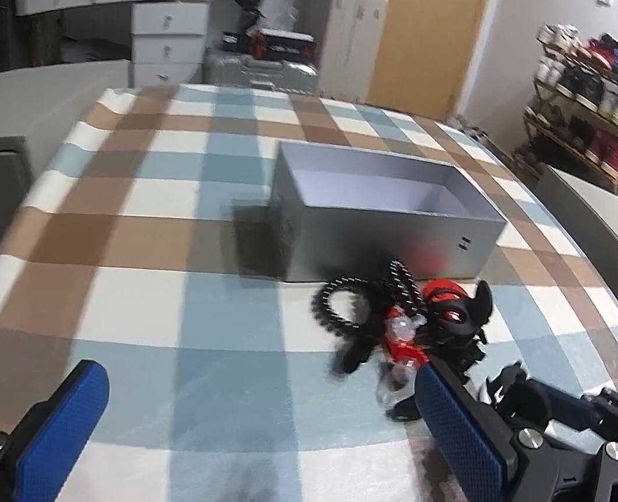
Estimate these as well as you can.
(1) Report the depth value at pixel (562, 271).
(a) 20 cm
(b) 37 cm
Solution: b
(2) What's the distance between pixel (126, 80) and pixel (55, 92)?
(a) 19 cm
(b) 8 cm
(c) 12 cm
Solution: a
(3) depth of pixel (55, 92) relative to pixel (265, 380), how much more
(a) 17 cm
(b) 38 cm
Solution: a
